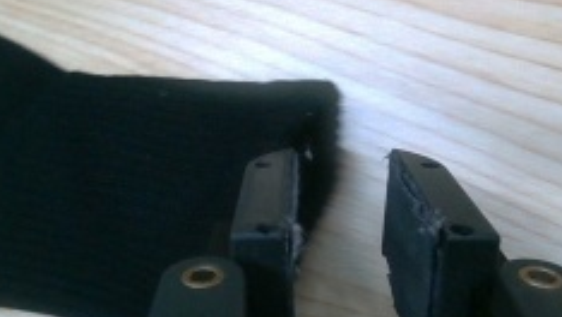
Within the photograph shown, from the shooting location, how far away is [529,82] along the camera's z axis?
0.135m

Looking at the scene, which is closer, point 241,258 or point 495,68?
point 241,258

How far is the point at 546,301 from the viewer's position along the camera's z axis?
65 millimetres

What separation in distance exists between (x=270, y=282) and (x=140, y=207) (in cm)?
7.1

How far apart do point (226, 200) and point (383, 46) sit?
0.065m

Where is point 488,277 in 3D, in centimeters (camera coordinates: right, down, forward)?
(3.0, 1.7, 7.3)

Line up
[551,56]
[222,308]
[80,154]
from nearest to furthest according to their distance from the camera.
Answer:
[222,308] → [551,56] → [80,154]

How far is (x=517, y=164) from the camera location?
12.7cm

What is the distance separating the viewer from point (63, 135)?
164 mm

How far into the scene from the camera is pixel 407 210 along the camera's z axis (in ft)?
0.286

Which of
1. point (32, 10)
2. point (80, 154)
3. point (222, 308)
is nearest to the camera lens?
point (222, 308)

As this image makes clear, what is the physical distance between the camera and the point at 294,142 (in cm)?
12.7

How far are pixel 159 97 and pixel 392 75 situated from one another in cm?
6.9

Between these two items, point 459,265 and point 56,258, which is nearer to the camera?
point 459,265

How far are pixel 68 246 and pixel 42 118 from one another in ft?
0.172

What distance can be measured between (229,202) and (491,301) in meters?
0.068

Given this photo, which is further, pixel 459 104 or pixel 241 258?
pixel 459 104

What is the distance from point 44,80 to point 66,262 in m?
0.074

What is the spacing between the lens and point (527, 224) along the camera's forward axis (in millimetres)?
120

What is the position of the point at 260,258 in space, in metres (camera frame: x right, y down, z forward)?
(-0.003, 0.014, 0.074)

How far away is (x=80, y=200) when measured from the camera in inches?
5.76

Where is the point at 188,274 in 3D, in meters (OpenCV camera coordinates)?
(-0.013, 0.016, 0.072)

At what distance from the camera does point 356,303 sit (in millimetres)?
123
